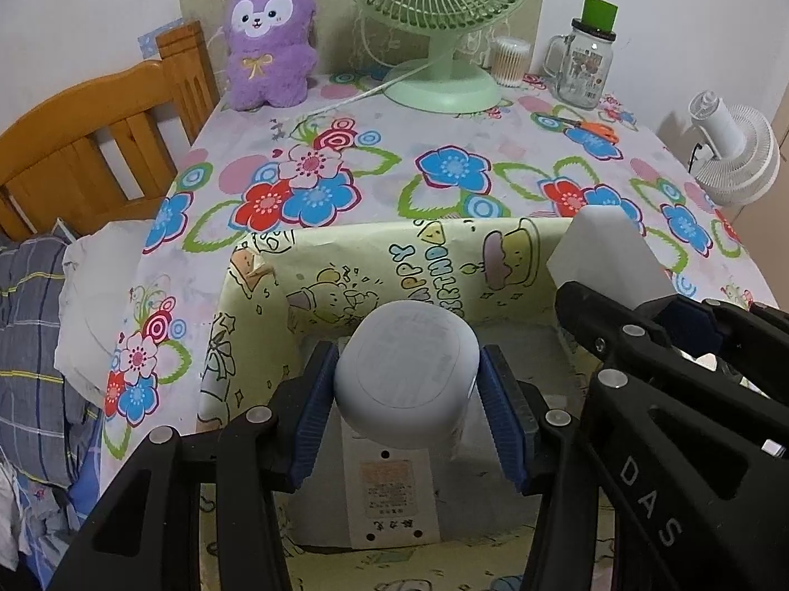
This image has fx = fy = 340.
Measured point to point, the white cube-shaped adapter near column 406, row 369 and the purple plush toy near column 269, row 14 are 46.1 centimeters apart.
